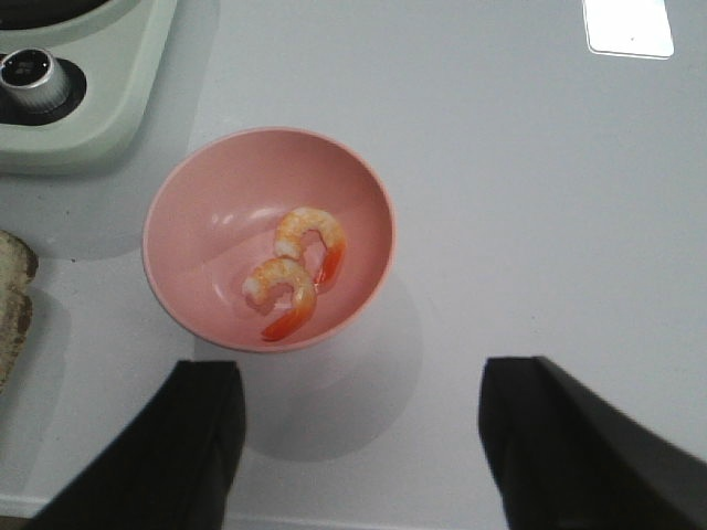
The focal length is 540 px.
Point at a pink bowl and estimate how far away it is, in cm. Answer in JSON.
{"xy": [217, 210], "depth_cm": 33.1}
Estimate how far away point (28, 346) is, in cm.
32.3
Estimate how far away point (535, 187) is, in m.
0.376
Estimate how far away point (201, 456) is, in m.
0.080
